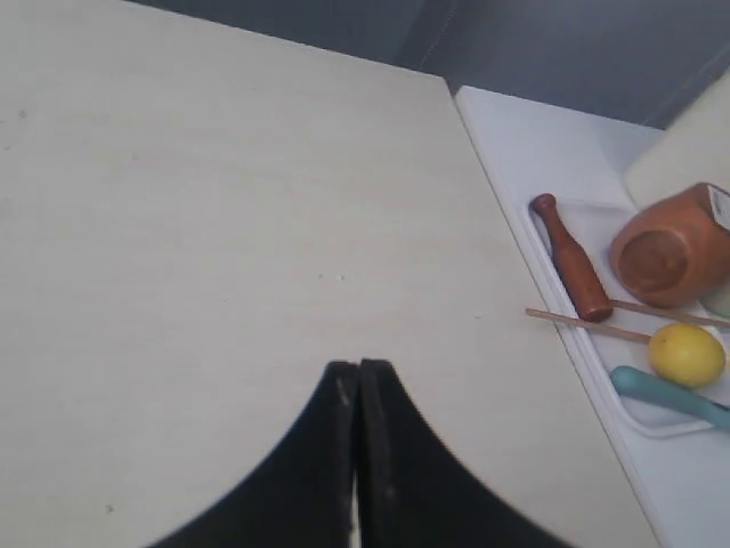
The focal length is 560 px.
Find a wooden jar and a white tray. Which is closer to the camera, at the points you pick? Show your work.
Wooden jar: at (670, 256), depth ≈ 52.8 cm
White tray: at (594, 223), depth ≈ 62.8 cm
Comparison: 52.8 < 62.8
Answer: wooden jar
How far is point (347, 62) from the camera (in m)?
0.65
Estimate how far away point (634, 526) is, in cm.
42.1
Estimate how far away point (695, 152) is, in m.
0.61
